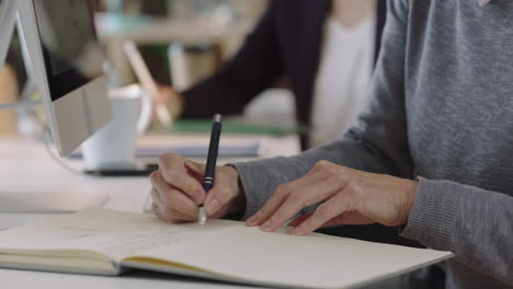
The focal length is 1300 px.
End to end, the white mug near (120, 130) spans about 0.12 metres.
The estimated depth of the white mug near (120, 130) from the camera is 1.77 metres.
The width of the black pen near (211, 164) is 0.01 metres.
The actual length of the black pen near (211, 164) is close to 0.12 metres.
The 3D distance between the white mug near (120, 130) and the black pen near (211, 164) comes to 0.44 metres.
